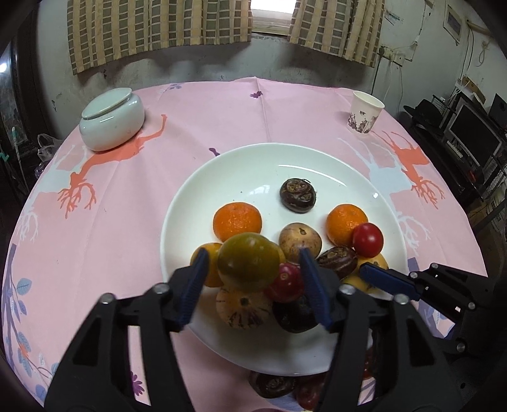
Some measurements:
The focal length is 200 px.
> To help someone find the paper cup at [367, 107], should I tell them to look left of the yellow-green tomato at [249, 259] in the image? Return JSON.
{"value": "no"}
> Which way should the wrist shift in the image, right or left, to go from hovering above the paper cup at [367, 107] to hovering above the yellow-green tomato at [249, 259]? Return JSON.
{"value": "left"}
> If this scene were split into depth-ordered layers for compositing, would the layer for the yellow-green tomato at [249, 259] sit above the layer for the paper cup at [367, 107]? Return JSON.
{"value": "yes"}
